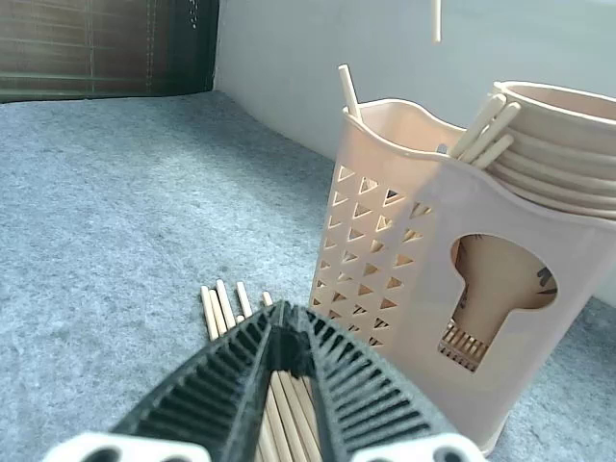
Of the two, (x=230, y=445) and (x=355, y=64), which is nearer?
(x=230, y=445)

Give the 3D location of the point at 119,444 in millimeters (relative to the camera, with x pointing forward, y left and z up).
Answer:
(70, 32, -34)

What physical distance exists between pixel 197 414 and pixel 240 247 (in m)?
0.306

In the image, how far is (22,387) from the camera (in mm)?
234

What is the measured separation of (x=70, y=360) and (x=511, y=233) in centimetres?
25.0

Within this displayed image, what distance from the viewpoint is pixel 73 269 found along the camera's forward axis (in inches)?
12.59

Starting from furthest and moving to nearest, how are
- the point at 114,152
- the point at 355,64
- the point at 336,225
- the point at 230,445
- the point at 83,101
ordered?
the point at 83,101 → the point at 355,64 → the point at 114,152 → the point at 336,225 → the point at 230,445

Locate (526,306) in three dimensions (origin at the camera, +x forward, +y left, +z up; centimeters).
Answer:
(20.6, -9.8, -3.5)

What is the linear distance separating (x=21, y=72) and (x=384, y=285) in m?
0.605

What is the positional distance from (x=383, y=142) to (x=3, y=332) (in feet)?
0.820

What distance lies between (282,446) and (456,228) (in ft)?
0.471

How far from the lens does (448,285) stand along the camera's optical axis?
22.1 cm

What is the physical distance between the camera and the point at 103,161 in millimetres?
473

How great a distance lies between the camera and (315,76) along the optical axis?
1.967ft

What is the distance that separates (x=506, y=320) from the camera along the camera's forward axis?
0.684 feet

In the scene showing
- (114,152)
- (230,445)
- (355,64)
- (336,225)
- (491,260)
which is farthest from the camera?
(355,64)

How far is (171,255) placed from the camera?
356mm

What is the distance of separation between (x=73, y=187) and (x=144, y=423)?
40.0 cm

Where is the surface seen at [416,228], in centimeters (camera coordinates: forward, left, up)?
(22.2, -5.0, 0.1)

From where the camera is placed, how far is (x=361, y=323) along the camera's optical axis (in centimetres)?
26.8

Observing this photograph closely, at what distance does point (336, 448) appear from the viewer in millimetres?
78

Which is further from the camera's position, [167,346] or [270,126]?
[270,126]

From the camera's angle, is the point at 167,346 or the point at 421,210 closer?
the point at 421,210
